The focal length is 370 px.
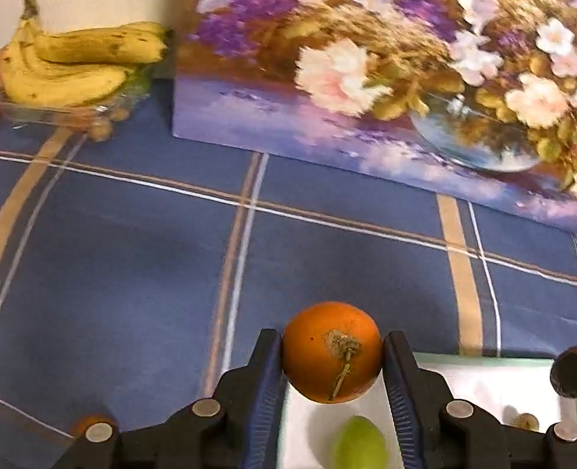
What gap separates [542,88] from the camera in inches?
10.92

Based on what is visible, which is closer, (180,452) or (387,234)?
(180,452)

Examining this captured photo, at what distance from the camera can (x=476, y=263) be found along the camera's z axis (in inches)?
13.25

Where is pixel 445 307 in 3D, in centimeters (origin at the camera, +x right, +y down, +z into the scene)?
(14.0, 6.5, 30.0)

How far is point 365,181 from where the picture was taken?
1.222 feet

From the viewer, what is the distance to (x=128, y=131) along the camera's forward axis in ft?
1.164

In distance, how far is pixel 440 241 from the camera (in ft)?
1.127

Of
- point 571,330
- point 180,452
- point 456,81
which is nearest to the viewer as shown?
point 180,452

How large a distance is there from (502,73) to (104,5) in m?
0.432

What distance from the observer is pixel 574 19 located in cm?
21.9

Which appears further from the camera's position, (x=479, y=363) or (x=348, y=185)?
(x=348, y=185)

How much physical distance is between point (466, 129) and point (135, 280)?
0.336m

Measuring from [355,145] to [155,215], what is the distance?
0.669ft

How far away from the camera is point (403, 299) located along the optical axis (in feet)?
0.982

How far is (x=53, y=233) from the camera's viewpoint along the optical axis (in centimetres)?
27.7

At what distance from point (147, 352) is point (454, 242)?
11.99 inches

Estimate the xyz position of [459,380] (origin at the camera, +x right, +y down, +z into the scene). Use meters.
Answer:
(0.144, 0.126, 0.269)

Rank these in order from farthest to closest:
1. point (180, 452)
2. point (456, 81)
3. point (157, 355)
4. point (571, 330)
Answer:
point (571, 330) > point (456, 81) > point (157, 355) > point (180, 452)

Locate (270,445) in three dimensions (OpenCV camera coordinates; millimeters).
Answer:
(-16, 148, 226)

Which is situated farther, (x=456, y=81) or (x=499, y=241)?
(x=499, y=241)

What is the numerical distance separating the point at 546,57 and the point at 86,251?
456 mm

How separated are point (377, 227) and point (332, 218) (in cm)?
4.5

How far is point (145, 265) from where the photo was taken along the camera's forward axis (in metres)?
0.279
